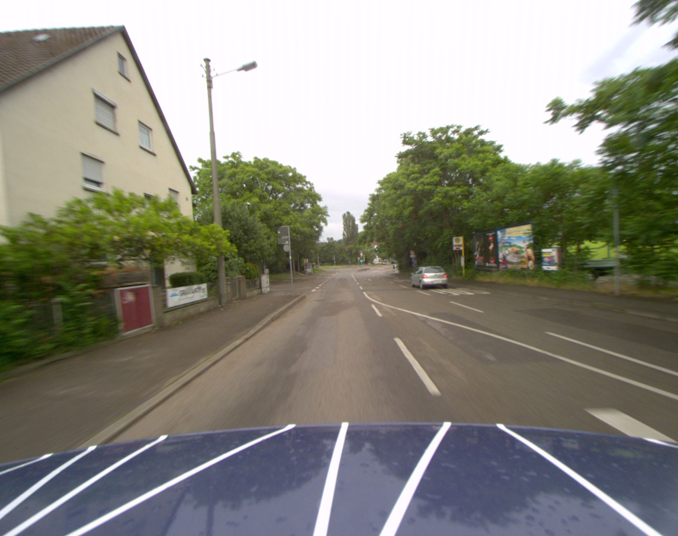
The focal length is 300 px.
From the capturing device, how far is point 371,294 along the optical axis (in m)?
18.2

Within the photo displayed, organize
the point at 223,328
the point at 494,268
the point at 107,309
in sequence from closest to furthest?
the point at 107,309 → the point at 223,328 → the point at 494,268

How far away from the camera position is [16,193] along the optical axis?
338 inches

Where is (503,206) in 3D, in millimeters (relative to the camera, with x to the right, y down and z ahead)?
(9641, -3570, 17418)

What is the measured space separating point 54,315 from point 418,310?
1015 cm

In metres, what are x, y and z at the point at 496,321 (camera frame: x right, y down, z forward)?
(4.72, 1.58, 8.88)

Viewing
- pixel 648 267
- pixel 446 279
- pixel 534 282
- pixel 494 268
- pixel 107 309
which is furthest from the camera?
pixel 494 268

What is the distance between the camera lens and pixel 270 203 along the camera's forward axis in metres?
33.6

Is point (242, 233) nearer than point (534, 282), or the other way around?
point (534, 282)

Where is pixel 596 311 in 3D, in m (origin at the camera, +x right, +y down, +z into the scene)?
(7.85, 1.31, 8.98)

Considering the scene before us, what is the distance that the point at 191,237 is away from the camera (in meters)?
11.6

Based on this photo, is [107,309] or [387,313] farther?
[387,313]

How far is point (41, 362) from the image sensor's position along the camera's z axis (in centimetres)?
533

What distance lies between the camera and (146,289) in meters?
8.16

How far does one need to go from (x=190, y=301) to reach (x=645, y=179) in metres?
14.8

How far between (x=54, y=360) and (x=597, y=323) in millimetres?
12481

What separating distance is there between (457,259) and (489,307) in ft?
47.6

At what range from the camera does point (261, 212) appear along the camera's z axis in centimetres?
2935

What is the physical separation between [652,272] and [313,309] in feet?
36.6

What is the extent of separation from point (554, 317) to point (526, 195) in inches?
303

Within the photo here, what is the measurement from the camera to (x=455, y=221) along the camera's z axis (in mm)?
25598

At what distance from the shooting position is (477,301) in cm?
1319

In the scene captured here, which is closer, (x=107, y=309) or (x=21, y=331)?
(x=21, y=331)
